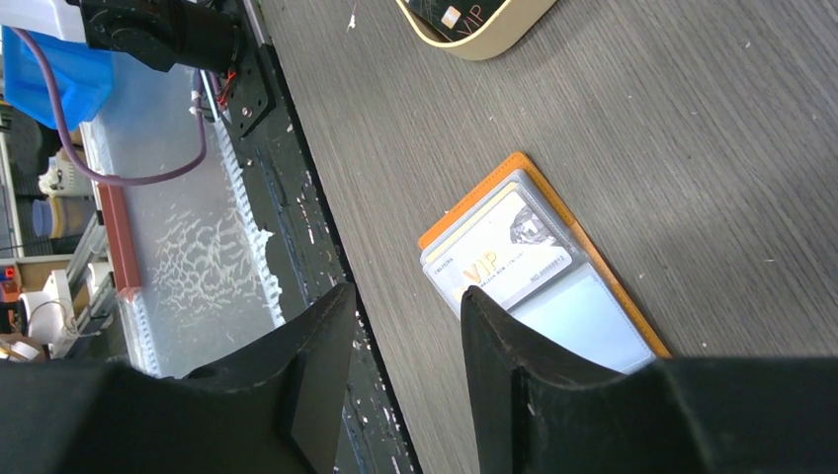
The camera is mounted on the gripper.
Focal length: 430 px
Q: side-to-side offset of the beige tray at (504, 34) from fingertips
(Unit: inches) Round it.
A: Right 2 in.
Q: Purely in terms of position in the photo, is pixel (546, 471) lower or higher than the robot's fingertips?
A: Lower.
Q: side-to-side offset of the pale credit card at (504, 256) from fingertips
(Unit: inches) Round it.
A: Right 2 in.
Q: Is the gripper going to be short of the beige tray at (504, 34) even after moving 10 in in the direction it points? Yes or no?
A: No.
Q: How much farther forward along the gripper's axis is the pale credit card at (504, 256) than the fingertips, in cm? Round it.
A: 8 cm.
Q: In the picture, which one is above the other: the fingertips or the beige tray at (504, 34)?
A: The beige tray at (504, 34).
